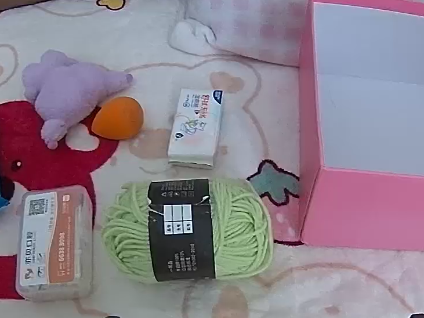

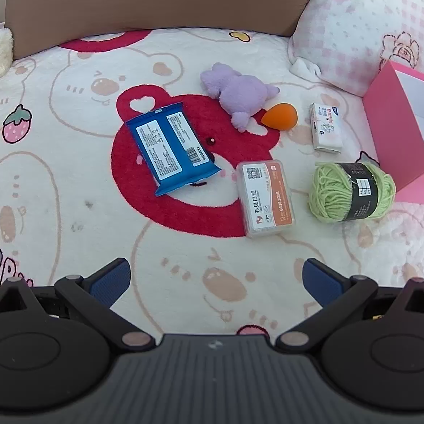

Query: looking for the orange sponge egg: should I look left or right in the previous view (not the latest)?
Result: Left
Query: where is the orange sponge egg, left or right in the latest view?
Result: Right
